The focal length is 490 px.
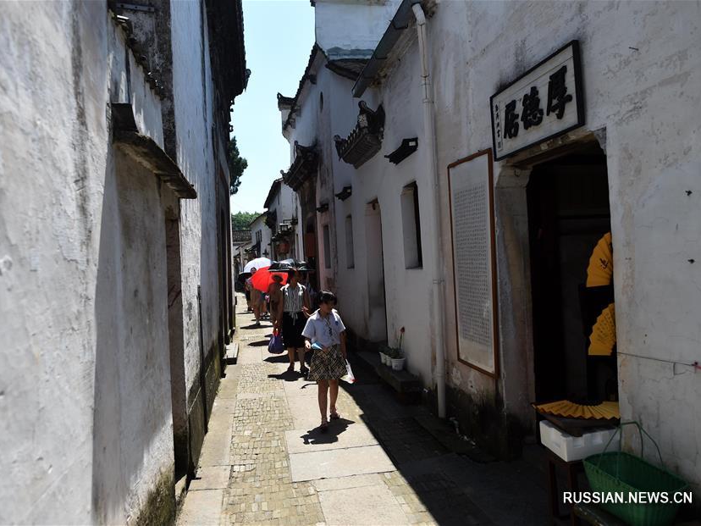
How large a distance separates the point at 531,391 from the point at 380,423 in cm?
240

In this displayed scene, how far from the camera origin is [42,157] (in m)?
1.92

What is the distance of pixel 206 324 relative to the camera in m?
7.91

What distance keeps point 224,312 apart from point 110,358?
10429 millimetres

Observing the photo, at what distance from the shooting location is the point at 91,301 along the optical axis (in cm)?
247

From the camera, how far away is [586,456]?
12.4ft

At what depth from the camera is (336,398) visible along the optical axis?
24.3 ft

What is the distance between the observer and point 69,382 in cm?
214

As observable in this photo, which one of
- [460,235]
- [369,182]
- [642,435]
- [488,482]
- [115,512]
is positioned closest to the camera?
[115,512]

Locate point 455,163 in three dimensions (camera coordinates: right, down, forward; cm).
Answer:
(131, -124, 621)

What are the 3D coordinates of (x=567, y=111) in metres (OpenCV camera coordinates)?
(1.80, -1.26, 4.15)

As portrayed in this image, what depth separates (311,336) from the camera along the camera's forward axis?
6.77 meters

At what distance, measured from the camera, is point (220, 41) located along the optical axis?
13170 millimetres

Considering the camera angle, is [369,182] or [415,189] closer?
[415,189]

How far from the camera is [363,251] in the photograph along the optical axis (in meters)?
10.8

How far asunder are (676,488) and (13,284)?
3710mm

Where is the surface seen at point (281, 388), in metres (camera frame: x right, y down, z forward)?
(-1.26, 2.28, 8.96)

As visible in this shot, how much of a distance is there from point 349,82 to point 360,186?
3196mm

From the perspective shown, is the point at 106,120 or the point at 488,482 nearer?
the point at 106,120

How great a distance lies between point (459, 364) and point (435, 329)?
24.7 inches

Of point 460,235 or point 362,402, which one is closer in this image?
point 460,235

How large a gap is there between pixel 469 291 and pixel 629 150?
109 inches

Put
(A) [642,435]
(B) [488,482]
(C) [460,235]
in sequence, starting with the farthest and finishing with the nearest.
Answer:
(C) [460,235] → (B) [488,482] → (A) [642,435]
